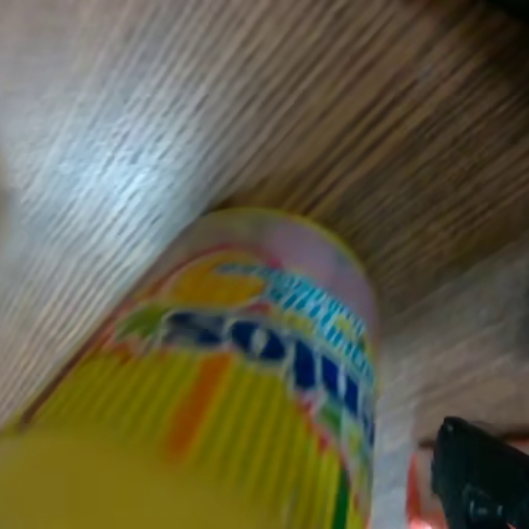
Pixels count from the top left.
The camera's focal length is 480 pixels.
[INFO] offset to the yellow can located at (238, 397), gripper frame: Right: 0.5 cm, up: 2.9 cm, back: 2.2 cm.
